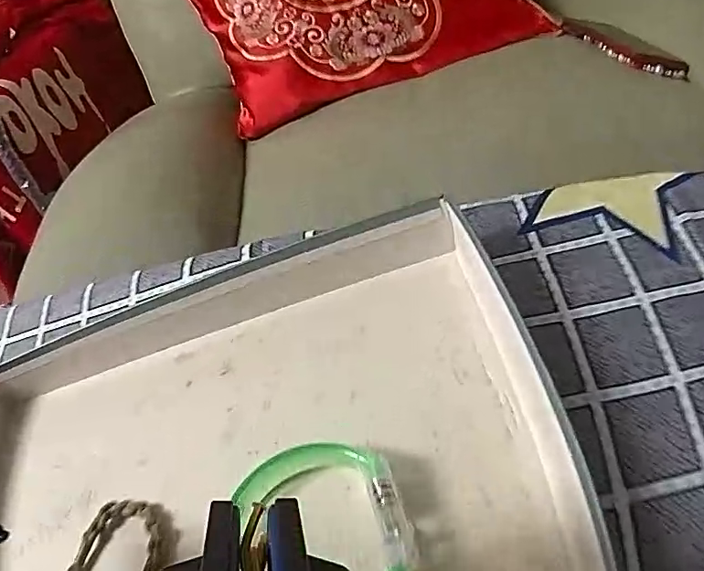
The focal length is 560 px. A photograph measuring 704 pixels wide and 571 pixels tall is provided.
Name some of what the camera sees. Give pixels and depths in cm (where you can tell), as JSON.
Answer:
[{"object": "green bangle", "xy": [308, 453]}, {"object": "tray", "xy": [262, 348], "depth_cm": 27.0}, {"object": "brown bracelet", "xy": [125, 508]}, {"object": "gold bangle", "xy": [257, 558]}]

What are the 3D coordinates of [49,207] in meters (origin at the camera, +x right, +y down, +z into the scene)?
(-0.349, -0.103, 0.592)

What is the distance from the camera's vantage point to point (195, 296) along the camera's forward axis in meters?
0.271

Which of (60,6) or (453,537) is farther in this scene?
(60,6)

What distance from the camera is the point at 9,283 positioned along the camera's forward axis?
0.708 metres

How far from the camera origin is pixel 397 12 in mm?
617

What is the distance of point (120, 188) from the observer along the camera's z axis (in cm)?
56.2

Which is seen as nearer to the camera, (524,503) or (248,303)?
(524,503)

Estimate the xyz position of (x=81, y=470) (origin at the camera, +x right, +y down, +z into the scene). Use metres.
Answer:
(-0.134, 0.091, 0.247)

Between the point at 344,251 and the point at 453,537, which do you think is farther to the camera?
the point at 344,251

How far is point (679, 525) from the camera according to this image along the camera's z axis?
0.164 metres

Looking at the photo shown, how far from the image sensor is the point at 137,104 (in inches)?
44.33

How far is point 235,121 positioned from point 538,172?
431mm

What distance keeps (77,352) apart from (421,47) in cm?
52.0

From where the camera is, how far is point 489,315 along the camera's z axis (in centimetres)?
24.2

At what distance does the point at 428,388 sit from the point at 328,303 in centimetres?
7.2

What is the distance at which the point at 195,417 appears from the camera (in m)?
0.252

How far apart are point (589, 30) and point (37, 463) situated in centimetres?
66.1
